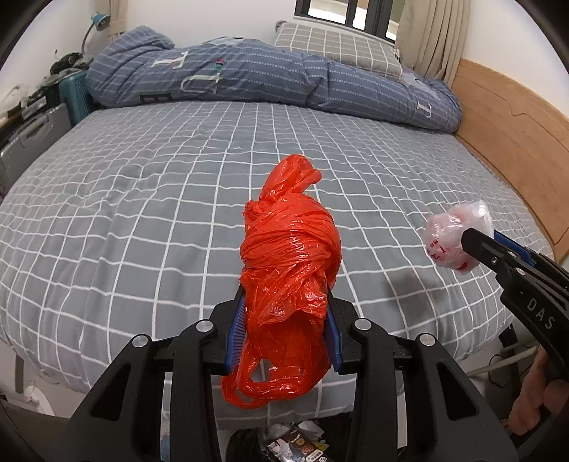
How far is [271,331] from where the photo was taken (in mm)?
88

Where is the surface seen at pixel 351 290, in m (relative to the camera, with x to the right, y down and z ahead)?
(0.070, 0.058, 0.210)

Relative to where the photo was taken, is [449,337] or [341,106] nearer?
[449,337]

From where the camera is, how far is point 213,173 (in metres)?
0.329

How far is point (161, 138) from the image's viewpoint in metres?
0.425

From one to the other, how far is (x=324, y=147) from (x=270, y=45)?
1.885 feet

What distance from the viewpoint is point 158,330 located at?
15.6 cm

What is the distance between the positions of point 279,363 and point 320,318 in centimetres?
3.0

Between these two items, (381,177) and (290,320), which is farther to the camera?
(381,177)

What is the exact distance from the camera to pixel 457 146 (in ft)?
2.777

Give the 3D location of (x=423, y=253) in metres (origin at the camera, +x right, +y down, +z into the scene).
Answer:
(0.203, 0.029, 0.267)

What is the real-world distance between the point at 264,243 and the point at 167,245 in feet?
0.569

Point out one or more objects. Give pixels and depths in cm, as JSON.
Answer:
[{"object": "knotted orange bag", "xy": [288, 270], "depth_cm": 9.0}, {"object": "grey checked bed", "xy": [149, 199], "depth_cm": 26.4}]

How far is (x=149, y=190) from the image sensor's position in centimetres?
28.2

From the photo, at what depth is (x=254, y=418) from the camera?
139mm

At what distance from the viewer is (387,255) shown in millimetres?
253

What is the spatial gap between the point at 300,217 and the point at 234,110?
666 mm

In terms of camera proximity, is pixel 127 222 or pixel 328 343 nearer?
pixel 328 343
